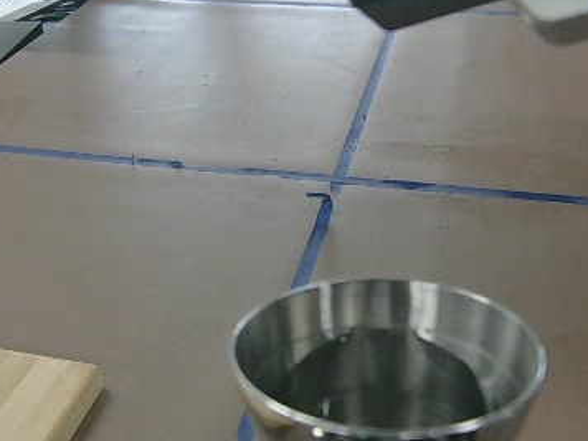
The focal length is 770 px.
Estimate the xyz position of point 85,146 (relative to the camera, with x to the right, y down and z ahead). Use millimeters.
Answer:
(-181, -65, 671)

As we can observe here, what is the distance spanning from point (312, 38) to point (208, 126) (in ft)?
0.75

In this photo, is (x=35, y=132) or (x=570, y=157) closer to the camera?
(x=570, y=157)

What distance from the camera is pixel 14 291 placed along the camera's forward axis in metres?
0.51

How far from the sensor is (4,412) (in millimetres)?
399

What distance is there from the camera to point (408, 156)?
0.63 metres

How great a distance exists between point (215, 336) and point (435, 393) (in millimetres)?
337

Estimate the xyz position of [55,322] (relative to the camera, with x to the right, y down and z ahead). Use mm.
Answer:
(-148, 63, 483)

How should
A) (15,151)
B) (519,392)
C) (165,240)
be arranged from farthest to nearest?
(15,151) → (165,240) → (519,392)

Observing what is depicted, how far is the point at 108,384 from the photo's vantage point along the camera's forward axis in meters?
0.44

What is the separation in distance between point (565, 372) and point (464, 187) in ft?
0.65

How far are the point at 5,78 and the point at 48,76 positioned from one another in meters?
0.05

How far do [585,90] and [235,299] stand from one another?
42.6cm

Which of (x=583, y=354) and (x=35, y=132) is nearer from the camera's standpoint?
(x=583, y=354)

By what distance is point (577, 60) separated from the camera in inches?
30.54

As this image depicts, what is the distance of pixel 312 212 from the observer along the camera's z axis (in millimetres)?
570

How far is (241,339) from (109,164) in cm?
54.3

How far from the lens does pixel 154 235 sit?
55.6 centimetres

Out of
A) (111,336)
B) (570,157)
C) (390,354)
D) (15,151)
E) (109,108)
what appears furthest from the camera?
(109,108)

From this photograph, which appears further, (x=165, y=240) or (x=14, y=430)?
(x=165, y=240)

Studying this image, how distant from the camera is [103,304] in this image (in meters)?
0.49

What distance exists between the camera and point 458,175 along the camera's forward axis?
60.2cm

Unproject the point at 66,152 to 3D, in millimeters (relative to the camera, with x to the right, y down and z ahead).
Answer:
(-194, -58, 662)
